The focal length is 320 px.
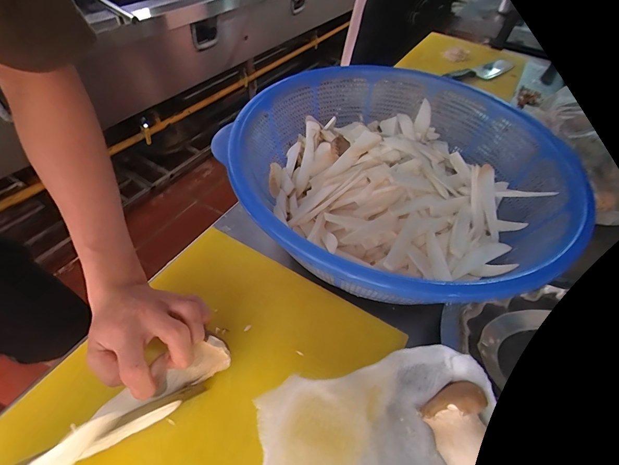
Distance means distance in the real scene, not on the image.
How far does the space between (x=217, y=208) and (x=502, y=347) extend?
1408 millimetres

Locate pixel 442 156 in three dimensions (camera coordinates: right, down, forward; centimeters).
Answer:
(21.3, -12.2, 50.5)

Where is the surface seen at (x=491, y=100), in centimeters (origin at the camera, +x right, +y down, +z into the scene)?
(30.5, -22.1, 52.9)

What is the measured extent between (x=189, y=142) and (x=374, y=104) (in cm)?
148.5

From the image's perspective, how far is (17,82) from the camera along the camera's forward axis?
0.979 feet

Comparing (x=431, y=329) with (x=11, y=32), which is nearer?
(x=11, y=32)

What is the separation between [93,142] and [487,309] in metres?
0.493

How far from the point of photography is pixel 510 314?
1.300 feet

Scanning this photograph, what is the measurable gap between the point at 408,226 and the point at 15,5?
0.411 metres

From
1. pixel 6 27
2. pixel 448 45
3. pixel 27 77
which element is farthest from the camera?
pixel 448 45

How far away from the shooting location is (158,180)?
5.309 ft

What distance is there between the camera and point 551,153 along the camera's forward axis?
47.9 centimetres

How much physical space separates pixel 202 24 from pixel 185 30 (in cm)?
62.3

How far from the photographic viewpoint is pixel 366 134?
17.78 inches

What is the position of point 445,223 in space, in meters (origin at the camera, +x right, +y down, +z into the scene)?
(0.186, -0.012, 0.431)

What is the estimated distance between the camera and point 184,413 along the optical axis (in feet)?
0.979

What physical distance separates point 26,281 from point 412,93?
27.49 inches

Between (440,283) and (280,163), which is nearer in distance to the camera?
(440,283)

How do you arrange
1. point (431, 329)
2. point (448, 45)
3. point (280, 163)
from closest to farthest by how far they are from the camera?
point (431, 329)
point (280, 163)
point (448, 45)

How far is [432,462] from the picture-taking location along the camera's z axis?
30.3 cm

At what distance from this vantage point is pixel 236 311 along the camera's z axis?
0.364 metres

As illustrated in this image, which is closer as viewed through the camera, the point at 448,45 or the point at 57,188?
the point at 57,188

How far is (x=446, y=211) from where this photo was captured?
0.444 meters
